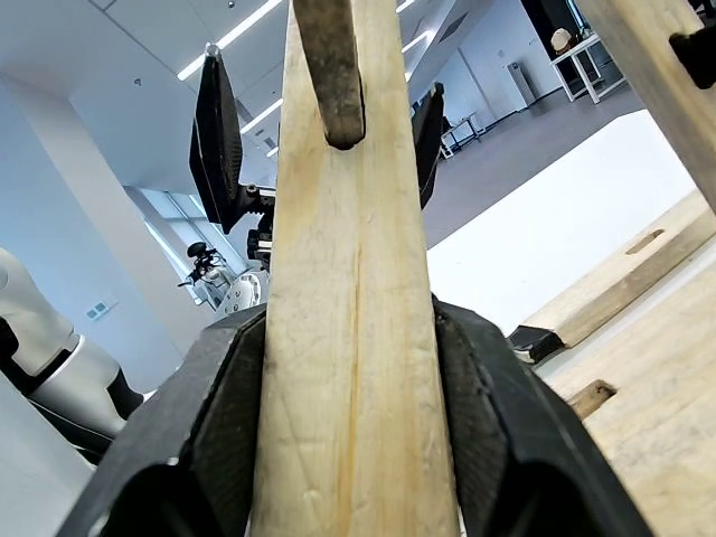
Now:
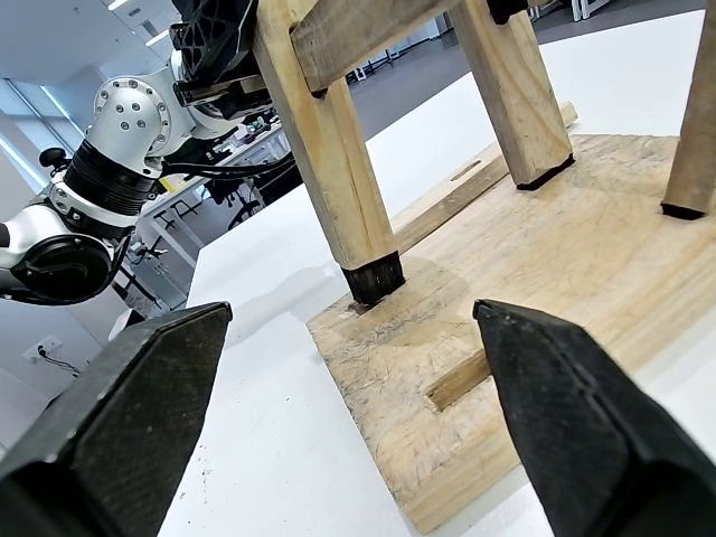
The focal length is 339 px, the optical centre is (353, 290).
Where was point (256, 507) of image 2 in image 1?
out of view
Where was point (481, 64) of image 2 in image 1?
[685, 131]
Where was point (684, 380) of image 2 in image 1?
out of view
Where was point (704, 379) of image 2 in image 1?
out of view
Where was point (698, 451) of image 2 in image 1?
on the gripper
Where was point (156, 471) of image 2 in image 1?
on the gripper
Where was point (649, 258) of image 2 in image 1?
out of view
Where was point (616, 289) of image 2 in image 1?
out of view
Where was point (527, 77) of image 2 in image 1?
out of view
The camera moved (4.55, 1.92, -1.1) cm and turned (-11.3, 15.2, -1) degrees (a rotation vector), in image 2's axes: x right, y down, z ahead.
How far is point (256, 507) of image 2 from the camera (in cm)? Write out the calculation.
Same point in image 1: out of view, so can't triangulate
Estimated depth: about 17.4 cm
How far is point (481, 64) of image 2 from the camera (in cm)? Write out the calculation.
Same point in image 1: (685, 131)
Lens distortion: small
Corrected for the turn = (685, 131) rotated by (11.3, -15.2, 1) degrees = (568, 88)
Disparity in x = 568 - 481 = 87 px
Pixels from centre = 568 - 353 = 215 px
Depth = (focal length * move right - pixels from centre * move ahead) / disparity = (339 * 4.55 - 215 * (-1.1)) / 87 = (1542.45 - (-236.5)) / 87 = 1778.95 / 87 = 20.4 cm
